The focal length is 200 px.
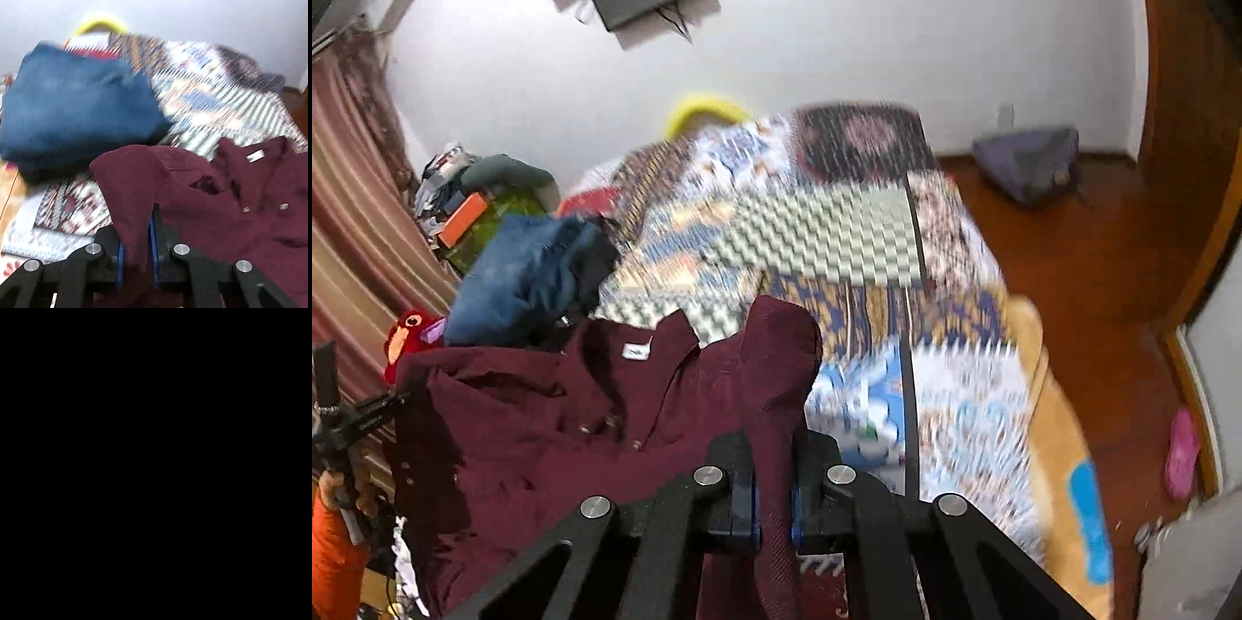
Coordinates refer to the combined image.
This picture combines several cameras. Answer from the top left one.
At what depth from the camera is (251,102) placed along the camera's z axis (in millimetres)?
558

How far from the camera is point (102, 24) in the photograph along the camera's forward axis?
41.87 inches

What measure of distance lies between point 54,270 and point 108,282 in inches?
0.90

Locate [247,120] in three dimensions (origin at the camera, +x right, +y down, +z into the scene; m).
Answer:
(0.221, -0.080, 0.435)

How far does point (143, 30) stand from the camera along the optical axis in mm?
1176

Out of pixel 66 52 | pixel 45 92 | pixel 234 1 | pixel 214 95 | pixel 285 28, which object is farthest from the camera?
pixel 285 28

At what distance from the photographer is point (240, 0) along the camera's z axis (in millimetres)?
1039

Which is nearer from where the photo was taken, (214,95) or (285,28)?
(214,95)

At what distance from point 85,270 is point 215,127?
363 mm

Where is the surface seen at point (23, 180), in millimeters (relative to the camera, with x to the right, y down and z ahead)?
(-235, 46, 308)

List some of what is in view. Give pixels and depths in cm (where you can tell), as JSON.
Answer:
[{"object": "folded dark blue garment", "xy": [76, 112], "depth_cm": 23.3}, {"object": "dark maroon button-up shirt", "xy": [286, 227]}]

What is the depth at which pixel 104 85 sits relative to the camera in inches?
11.77

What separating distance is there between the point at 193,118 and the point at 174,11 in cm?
112.4

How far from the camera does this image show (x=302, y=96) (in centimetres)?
173.5

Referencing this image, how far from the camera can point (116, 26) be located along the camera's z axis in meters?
1.100

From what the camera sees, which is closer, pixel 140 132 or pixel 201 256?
pixel 201 256

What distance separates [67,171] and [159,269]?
25.0 centimetres

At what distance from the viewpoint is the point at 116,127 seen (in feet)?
0.797
